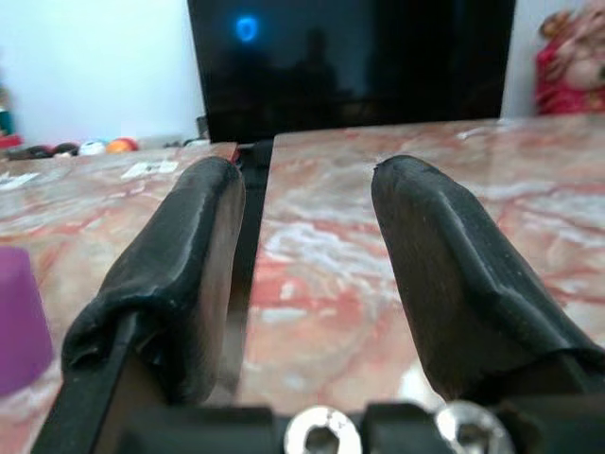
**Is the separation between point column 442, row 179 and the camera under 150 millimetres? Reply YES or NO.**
YES

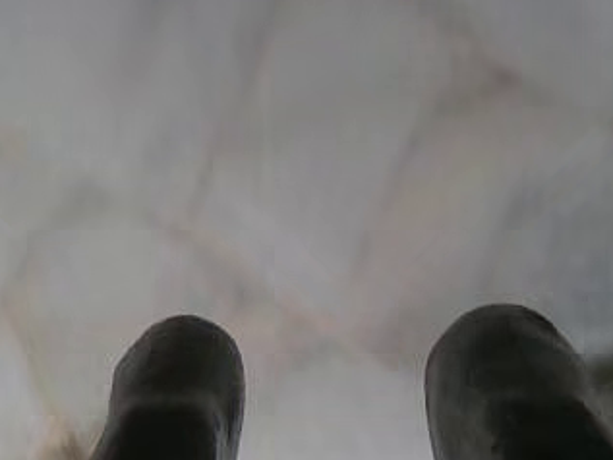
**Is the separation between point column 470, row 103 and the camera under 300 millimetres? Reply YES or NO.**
NO

